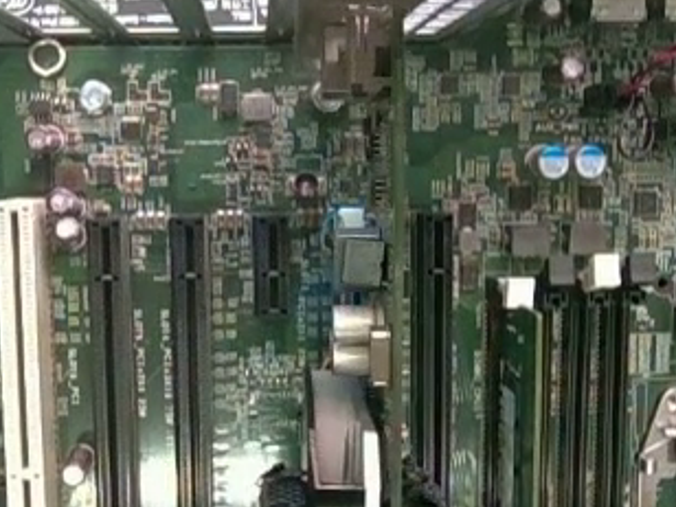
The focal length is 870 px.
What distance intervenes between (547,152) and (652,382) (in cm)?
6.9

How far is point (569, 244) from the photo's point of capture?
22.5 cm

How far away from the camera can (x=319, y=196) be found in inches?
8.66

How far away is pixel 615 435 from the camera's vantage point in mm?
232

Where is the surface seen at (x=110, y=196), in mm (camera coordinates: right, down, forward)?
(-57, -14, 216)

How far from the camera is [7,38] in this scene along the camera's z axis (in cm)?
20.0

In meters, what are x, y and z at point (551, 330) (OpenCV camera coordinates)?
(0.055, 0.020, 0.224)

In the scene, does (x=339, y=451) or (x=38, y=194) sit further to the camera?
(x=38, y=194)

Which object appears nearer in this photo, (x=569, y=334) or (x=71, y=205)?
(x=71, y=205)

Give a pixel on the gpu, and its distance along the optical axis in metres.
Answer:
(347, 457), 0.150 metres

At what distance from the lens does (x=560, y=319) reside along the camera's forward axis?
22.4 centimetres

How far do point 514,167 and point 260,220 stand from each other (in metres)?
0.067

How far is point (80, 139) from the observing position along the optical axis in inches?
8.38

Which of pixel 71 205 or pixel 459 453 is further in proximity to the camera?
pixel 459 453

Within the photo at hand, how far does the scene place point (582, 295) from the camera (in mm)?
221

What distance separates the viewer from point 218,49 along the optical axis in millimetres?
214

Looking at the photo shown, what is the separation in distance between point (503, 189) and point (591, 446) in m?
0.072

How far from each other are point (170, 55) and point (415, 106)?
0.207ft
